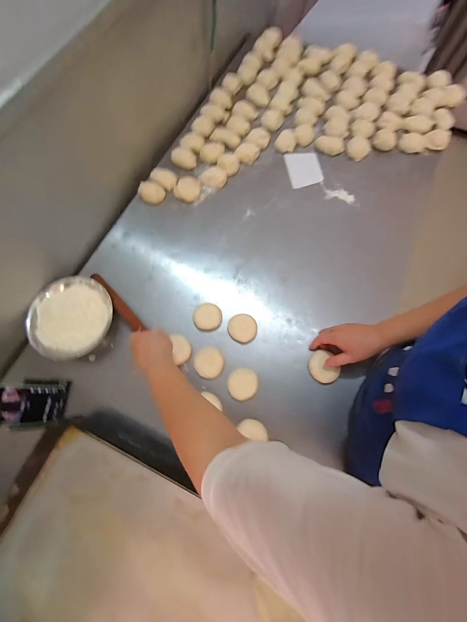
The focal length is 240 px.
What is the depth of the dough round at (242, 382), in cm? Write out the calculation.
Endpoints: (242, 368), (242, 401)
Real span ≈ 7.4 cm
Span in the image = 401 - 368 = 33 px
Depth = focal length · real span / span in the image = 240 · 7.4 / 33 = 53.8 cm
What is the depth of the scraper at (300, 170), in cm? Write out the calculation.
Endpoints: (299, 152), (309, 186)
Real span ≈ 10.6 cm
Span in the image = √((309 - 299)² + (186 - 152)²) = 35 px
Depth = focal length · real span / span in the image = 240 · 10.6 / 35 = 72.7 cm
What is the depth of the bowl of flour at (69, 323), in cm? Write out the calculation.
Endpoints: (25, 319), (112, 319)
Real span ≈ 21.0 cm
Span in the image = 112 - 25 = 87 px
Depth = focal length · real span / span in the image = 240 · 21.0 / 87 = 57.9 cm
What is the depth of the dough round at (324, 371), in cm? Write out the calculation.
Endpoints: (324, 350), (324, 384)
Real span ≈ 7.9 cm
Span in the image = 384 - 350 = 34 px
Depth = focal length · real span / span in the image = 240 · 7.9 / 34 = 55.8 cm
